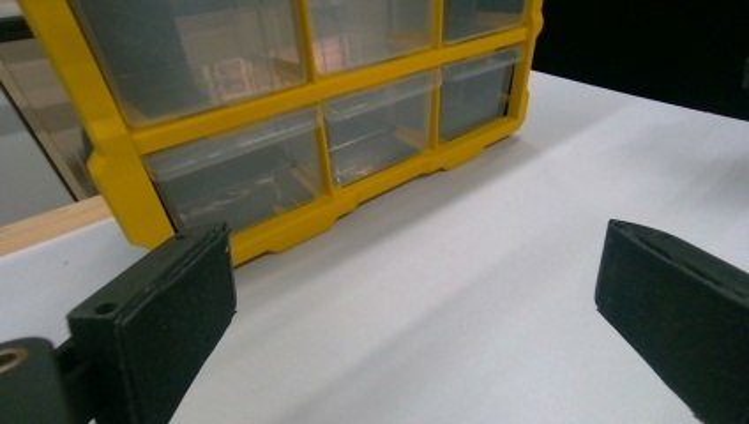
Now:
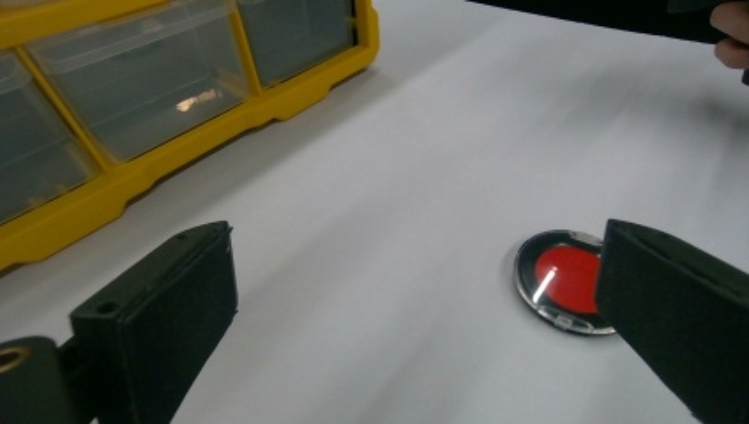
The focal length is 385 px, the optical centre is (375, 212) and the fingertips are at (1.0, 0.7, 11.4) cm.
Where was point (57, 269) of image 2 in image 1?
[289, 261]
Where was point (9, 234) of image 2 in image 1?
[268, 230]
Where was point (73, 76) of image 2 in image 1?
[336, 124]
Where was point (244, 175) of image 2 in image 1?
[421, 210]
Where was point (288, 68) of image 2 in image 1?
[454, 129]
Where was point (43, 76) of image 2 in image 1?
[324, 122]
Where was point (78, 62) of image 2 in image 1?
[346, 114]
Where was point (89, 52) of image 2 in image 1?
[353, 107]
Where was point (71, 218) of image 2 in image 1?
[303, 224]
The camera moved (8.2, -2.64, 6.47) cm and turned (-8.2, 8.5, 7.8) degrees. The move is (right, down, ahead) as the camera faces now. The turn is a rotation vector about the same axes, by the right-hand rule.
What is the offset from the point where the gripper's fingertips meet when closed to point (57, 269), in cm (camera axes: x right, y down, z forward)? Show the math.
In image 1: (289, 261)
Lens distortion: small
Corrected for the turn = (289, 261) rotated by (8.2, -8.5, -7.8) degrees = (232, 222)
Parallax in x = 232 - 57 = 175 px
Pixels from centre = 232 - 375 = -143 px
Depth = (focal length * move right - pixels from centre * move ahead) / parallax = (385 * 8.2 - (-143) * 6.47) / 175 = (3157 - (-925.21)) / 175 = 4082.21 / 175 = 23.3 cm
Right of the camera ≈ -19.5 cm
Down from the camera ≈ 3.5 cm
Offset = (right, down, depth) - fingertips = (-19.5, 3.5, 23.3) - (1.0, 0.7, 11.4) = (-20.5, 2.8, 11.9) cm
Between the fingers? no
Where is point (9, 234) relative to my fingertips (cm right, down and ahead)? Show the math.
In image 1: (268, 230)
Lens distortion: small
Corrected for the turn = (268, 230) rotated by (8.2, -8.5, -7.8) degrees = (203, 194)
Parallax in x = 203 - 9 = 194 px
Pixels from centre = 203 - 375 = -172 px
Depth = (focal length * move right - pixels from centre * move ahead) / parallax = (385 * 8.2 - (-172) * 6.47) / 194 = (3157 - (-1112.84)) / 194 = 4269.84 / 194 = 22.0 cm
Right of the camera ≈ -21.1 cm
Down from the camera ≈ 1.3 cm
Offset = (right, down, depth) - fingertips = (-21.1, 1.3, 22.0) - (1.0, 0.7, 11.4) = (-22.1, 0.6, 10.6) cm
Between the fingers? no
